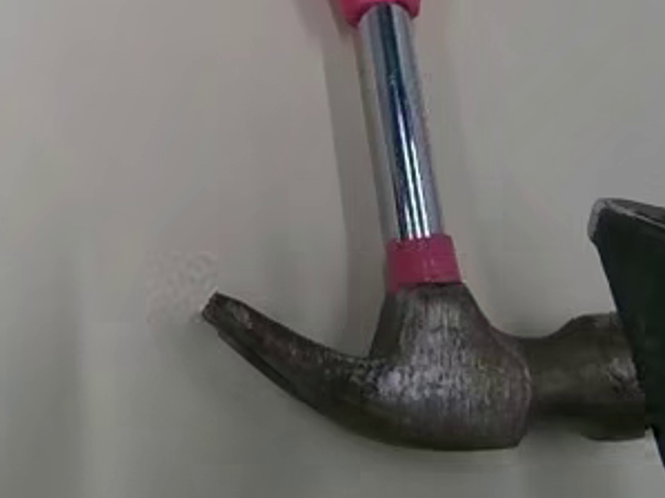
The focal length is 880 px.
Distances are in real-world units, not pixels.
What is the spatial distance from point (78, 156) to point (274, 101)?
3.9 cm

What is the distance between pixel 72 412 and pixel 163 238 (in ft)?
0.109

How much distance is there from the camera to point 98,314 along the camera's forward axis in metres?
0.151

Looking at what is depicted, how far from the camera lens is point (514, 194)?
17.1cm

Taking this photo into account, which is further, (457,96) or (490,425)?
(457,96)

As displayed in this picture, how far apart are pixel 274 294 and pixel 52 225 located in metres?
0.041

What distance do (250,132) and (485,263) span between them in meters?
0.050

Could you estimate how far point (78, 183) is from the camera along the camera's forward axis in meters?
0.155

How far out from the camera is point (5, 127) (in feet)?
0.505

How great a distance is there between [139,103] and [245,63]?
0.022 metres

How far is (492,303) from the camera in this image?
0.165m

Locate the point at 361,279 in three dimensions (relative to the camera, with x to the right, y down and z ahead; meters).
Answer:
(0.005, 0.005, 0.161)

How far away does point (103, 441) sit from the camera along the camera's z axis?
14.6 cm

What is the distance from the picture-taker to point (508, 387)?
14.5cm

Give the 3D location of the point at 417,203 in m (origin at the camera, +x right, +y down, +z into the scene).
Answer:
(0.014, -0.008, 0.155)

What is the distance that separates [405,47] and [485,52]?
0.076 ft

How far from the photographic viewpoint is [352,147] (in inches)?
6.59

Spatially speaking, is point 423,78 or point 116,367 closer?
point 116,367

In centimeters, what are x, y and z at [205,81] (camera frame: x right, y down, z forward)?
(-2.4, -3.2, 16.5)

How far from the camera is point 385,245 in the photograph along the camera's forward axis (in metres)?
0.156
